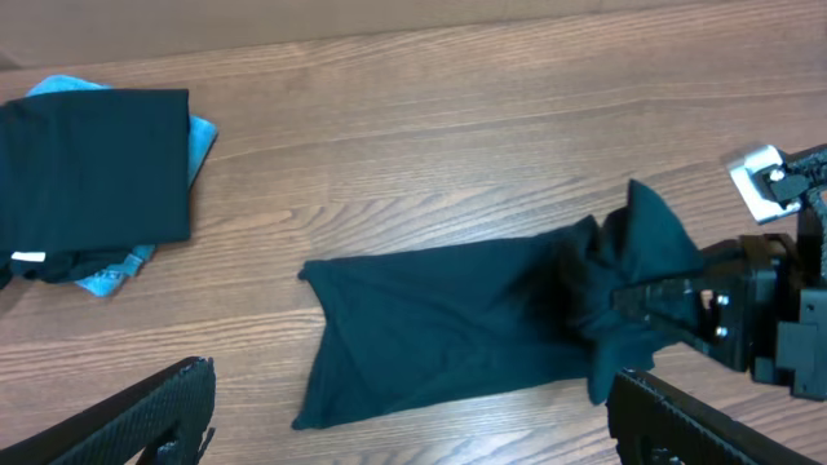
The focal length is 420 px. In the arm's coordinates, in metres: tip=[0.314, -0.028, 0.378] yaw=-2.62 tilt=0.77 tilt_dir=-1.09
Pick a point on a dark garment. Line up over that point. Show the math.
Dark garment: pixel (481, 318)
Spot straight below the gripper: (399, 372)
Gap right in the image ≈ 0.090 m
Gap up in the image ≈ 0.059 m
Image right, in the arm's axes = (cos(yaw), sin(yaw)) = (cos(-2.62), sin(-2.62)) = (-0.867, -0.498)
Image up, in the arm's axes = (-sin(yaw), cos(yaw)) = (0.498, -0.867)
Move = gap right × image right + gap up × image up = 0.090 × (-0.867, -0.498) + 0.059 × (0.498, -0.867) = (-0.049, -0.096) m
New position = tip + move = (0.314, -0.028) + (-0.049, -0.096) = (0.265, -0.124) m
Distance to move = √((-0.049)² + (-0.096)²) = 0.108 m
Lined up before moving (within 0.02 m)? 0.108 ≥ 0.02, so no
